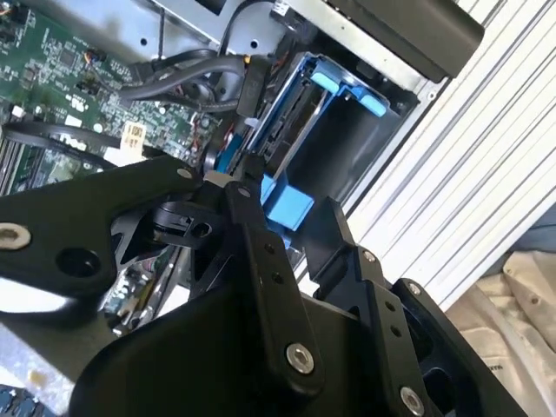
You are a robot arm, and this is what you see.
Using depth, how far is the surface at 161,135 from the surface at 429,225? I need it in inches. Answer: 12.7 inches
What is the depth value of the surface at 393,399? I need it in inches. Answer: 2.6 inches
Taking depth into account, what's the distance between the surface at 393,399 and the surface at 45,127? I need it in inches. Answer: 8.8 inches
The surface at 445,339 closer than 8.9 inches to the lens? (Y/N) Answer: Y
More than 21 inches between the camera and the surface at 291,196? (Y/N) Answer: N
